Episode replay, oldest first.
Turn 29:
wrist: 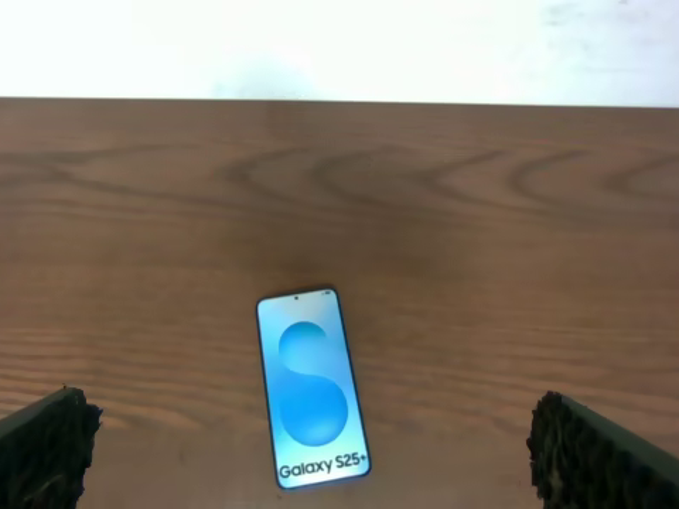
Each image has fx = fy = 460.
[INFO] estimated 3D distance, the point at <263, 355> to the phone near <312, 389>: 0.05 m
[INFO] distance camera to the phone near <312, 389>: 0.38 m
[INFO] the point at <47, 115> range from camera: 0.50 m
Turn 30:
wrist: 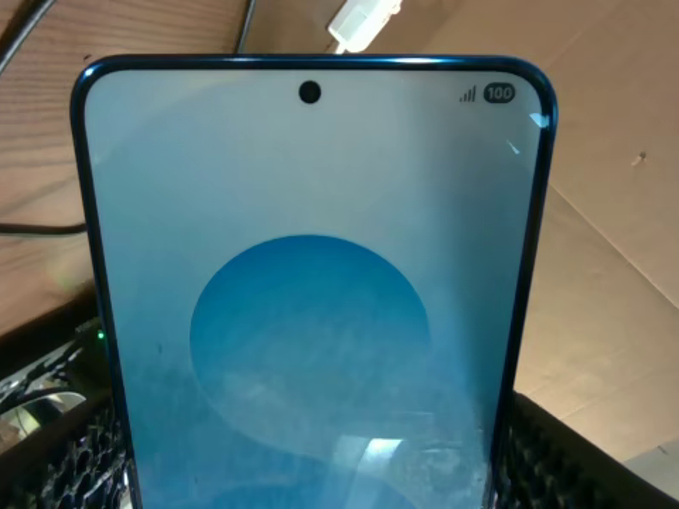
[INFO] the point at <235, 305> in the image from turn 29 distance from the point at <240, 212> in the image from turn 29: 0.10 m
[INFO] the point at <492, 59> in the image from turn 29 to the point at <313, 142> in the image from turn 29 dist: 0.21 m
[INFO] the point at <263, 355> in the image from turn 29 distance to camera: 0.39 m
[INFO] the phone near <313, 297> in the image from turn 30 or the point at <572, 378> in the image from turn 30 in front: the phone near <313, 297> in the image from turn 30
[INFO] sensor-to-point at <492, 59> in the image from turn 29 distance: 0.48 m
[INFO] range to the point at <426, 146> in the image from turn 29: 0.50 m
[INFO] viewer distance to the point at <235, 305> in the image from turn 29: 0.42 m
